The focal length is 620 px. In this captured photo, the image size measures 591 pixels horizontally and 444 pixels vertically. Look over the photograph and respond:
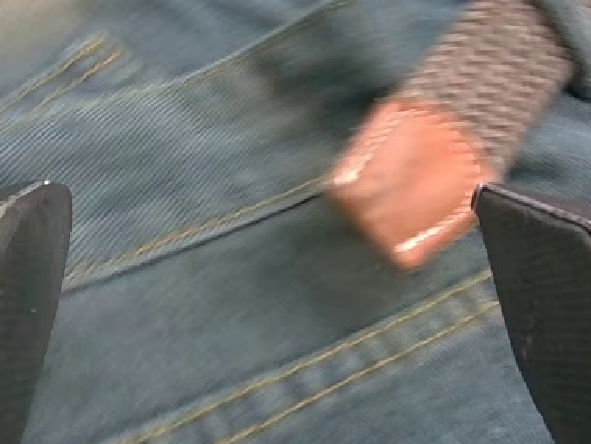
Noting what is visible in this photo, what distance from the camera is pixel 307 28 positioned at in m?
0.17

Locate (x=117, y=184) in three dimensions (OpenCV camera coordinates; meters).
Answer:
(-0.042, -0.009, 0.143)

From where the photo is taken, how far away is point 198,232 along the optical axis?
14.6 cm

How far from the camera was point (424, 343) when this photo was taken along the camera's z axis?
14.7 centimetres

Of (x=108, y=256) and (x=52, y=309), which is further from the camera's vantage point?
(x=108, y=256)

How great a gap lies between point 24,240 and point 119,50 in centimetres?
10.4

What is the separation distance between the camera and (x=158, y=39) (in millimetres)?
170

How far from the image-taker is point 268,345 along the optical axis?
138 millimetres

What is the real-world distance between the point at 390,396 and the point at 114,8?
0.418ft

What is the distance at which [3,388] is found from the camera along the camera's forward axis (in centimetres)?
6.8

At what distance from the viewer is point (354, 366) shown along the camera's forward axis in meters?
0.14

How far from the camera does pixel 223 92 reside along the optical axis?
166 millimetres

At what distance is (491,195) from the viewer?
104 millimetres

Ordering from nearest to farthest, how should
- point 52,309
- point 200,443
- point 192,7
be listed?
point 52,309 < point 200,443 < point 192,7

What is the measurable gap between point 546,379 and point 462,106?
0.08 m

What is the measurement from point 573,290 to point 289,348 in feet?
0.23

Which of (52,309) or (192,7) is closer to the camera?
(52,309)

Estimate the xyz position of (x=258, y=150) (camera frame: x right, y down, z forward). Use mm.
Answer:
(-10, -19, 160)

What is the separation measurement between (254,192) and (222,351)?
1.61 inches

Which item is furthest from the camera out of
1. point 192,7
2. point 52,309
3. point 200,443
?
point 192,7

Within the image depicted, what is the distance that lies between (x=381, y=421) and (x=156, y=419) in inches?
1.91

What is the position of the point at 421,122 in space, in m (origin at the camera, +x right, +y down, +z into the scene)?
(0.029, -0.024, 0.148)

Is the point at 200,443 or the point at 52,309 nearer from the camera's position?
the point at 52,309
